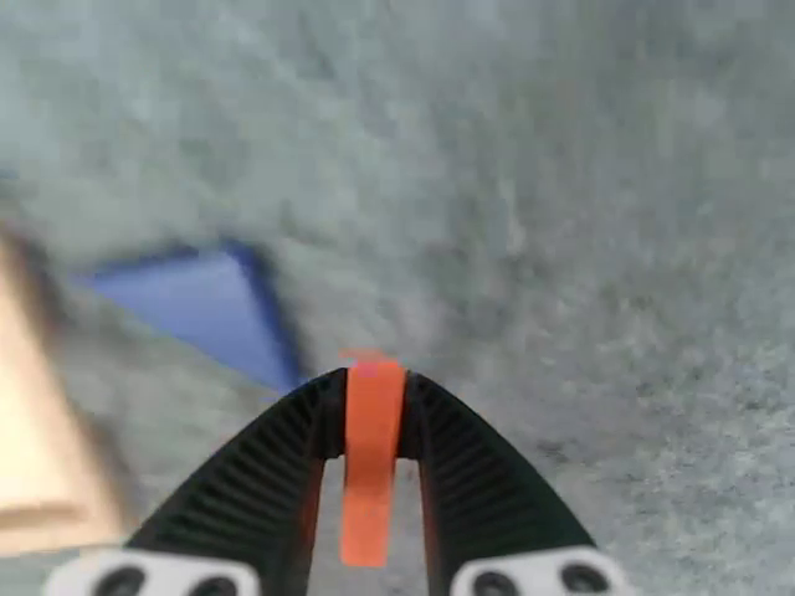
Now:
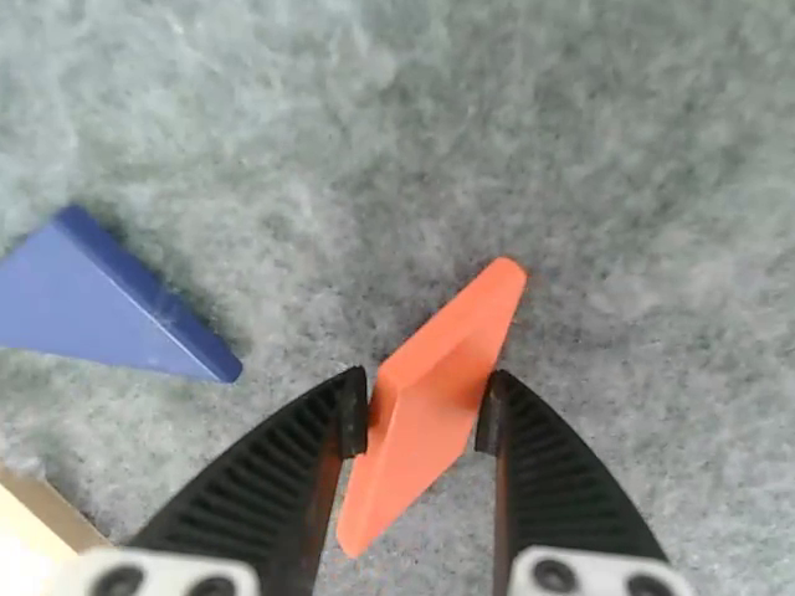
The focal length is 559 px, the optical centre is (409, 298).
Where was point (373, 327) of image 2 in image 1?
hidden
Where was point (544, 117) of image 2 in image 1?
[604, 306]
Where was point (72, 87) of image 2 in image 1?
[286, 158]
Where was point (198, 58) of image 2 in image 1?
[391, 179]
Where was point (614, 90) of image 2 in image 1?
[654, 306]
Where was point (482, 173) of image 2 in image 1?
[548, 324]
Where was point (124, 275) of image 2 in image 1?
[266, 305]
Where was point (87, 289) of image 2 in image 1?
[234, 307]
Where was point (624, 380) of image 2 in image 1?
[577, 488]
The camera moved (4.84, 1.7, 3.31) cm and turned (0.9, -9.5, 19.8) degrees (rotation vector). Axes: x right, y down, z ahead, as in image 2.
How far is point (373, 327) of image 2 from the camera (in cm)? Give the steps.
Same point in image 1: hidden, so can't triangulate
Estimated depth ≈ 12.6 cm
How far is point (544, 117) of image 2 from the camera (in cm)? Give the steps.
Same point in image 1: (604, 306)
Lens distortion: small
Without the rotation = (604, 306) rotated by (-0.9, 9.5, -19.8) degrees = (705, 227)
Parallax in x = 705 − 544 = 161 px
Pixels from centre = 705 − 409 = 296 px
Depth = (focal length × move right − pixels from centre × move ahead) / parallax = (559 × 4.84 − 296 × 3.31) / 161 = (2705.56 − 979.76) / 161 = 1725.8 / 161 = 10.7 cm
